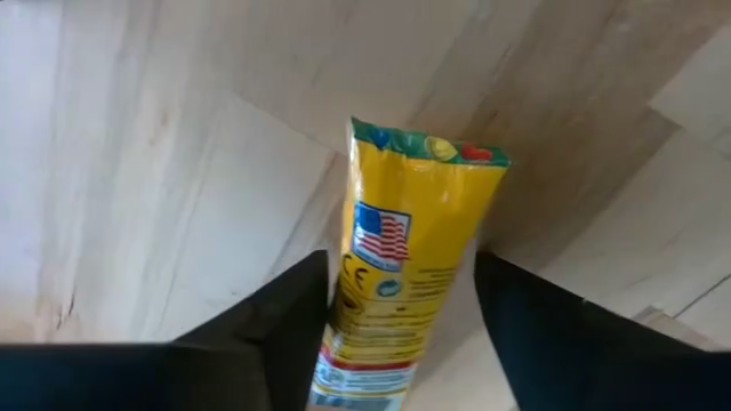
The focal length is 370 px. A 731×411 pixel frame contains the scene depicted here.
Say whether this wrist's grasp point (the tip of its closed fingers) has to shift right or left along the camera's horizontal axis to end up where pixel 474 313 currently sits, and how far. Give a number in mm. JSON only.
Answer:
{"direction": "right", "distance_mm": 21}

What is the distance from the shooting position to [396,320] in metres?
0.085

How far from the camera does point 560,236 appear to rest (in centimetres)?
9.1

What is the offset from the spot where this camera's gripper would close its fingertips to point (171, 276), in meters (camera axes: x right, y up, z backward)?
(-0.075, -0.004, -0.013)

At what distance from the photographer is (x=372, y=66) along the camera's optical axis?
0.080 m

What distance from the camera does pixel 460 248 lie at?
7.8cm

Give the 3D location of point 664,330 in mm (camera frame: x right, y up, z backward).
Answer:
(80, -33, -99)

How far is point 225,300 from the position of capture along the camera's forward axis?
0.404 feet

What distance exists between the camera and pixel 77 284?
0.436 feet

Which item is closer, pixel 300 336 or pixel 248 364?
pixel 248 364

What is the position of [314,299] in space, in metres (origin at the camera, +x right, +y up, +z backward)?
(-0.012, -0.021, -0.086)

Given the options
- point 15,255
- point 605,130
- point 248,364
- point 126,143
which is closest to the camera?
point 248,364

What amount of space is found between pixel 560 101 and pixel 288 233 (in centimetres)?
7.5

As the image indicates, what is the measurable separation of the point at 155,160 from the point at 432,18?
0.264 ft

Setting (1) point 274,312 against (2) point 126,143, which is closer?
(1) point 274,312

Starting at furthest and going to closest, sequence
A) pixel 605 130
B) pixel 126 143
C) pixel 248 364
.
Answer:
pixel 126 143
pixel 605 130
pixel 248 364

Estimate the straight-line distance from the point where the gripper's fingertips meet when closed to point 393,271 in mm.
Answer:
33

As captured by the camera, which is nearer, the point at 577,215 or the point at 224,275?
the point at 577,215

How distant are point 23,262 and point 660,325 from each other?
206 millimetres

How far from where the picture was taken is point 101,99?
95 mm

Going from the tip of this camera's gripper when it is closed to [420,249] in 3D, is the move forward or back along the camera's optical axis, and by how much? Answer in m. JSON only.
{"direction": "back", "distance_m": 0.034}

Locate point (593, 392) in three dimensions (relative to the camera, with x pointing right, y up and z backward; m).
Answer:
(0.037, -0.030, -0.059)

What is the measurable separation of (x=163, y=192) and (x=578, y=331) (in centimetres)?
10.7

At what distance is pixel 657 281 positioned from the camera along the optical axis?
92mm

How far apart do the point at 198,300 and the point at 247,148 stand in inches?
2.46

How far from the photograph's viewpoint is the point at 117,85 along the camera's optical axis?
0.092 metres

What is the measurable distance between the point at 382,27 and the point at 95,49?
7.0cm
